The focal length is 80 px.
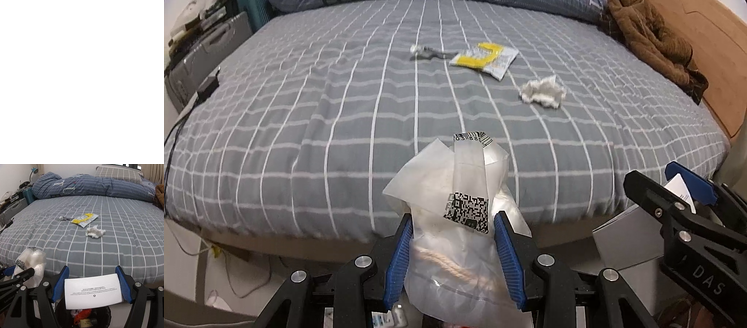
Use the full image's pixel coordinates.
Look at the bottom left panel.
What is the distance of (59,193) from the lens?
2.797 ft

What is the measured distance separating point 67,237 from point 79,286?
23.4cm

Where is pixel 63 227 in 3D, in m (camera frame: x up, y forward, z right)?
(0.081, 0.363, -0.083)

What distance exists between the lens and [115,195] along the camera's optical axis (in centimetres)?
72.2

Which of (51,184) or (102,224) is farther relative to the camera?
(51,184)

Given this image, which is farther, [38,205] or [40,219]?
[38,205]

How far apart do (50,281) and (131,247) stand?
24.6 centimetres

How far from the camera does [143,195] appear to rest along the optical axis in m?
0.631

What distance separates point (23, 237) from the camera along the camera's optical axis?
0.348 m

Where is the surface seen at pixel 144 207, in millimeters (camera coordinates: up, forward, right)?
(345, 534, 533)

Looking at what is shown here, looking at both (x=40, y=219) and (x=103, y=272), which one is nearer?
(x=103, y=272)

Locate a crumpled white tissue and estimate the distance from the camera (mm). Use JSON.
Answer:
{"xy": [95, 231], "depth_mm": 268}

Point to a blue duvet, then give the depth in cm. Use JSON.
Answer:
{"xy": [90, 187], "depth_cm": 72.0}

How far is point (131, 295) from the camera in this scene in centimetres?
5.4

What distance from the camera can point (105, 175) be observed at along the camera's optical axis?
29.31 inches

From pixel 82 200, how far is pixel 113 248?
0.593 meters

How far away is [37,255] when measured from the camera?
0.166 m

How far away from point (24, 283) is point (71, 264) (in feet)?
0.454

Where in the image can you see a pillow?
(118, 173)

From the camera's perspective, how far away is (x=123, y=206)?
528mm

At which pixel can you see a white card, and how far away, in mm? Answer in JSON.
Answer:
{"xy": [93, 292], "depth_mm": 83}

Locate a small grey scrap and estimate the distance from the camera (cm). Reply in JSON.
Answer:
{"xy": [66, 218], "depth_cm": 41.0}
